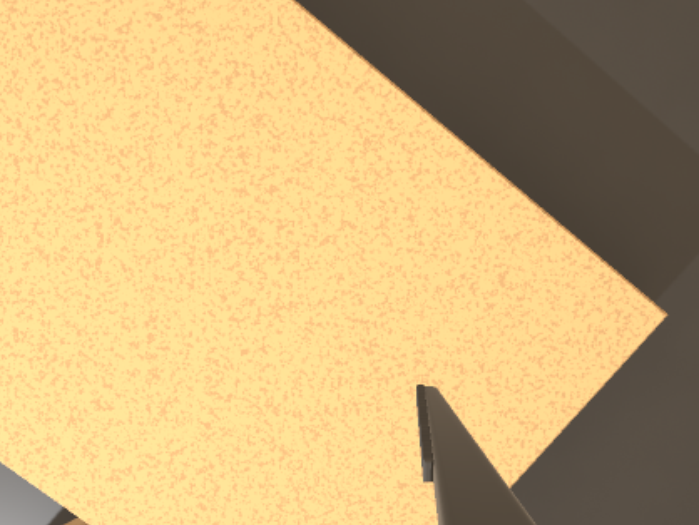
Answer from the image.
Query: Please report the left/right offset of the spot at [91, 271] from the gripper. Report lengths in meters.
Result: 0.051 meters left.
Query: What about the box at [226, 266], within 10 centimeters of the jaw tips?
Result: yes
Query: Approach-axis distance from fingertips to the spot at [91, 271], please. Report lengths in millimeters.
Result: About 85 millimeters, forward only.
